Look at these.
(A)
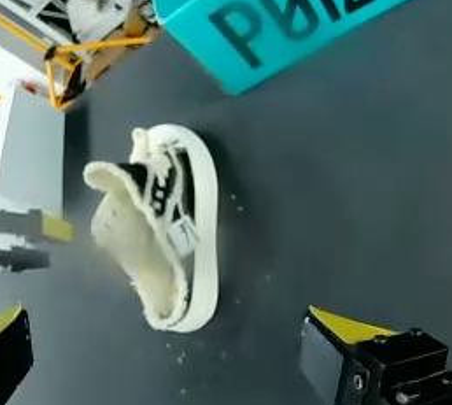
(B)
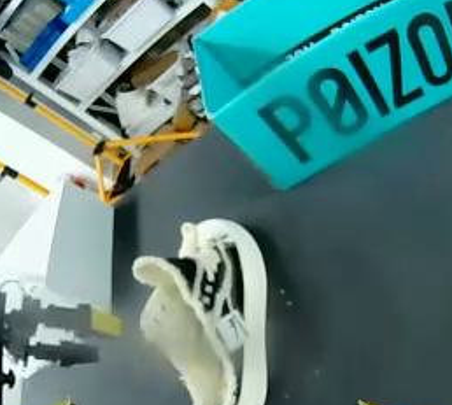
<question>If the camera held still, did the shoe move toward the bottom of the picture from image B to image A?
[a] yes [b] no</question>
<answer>b</answer>
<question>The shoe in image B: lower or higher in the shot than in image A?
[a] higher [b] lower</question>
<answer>b</answer>
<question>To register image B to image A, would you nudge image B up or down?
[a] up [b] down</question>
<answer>a</answer>
